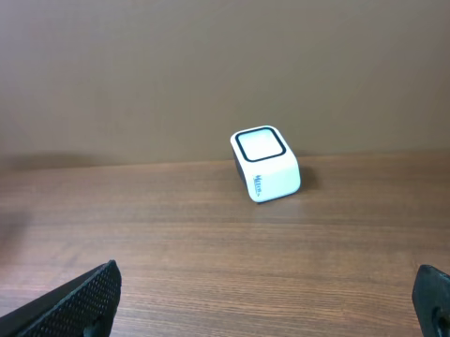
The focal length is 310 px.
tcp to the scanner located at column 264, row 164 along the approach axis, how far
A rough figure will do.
37 centimetres
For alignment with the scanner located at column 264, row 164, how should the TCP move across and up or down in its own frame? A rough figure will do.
1 centimetre left, then 13 centimetres down
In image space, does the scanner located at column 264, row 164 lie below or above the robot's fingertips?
above
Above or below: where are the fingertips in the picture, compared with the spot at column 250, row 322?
above
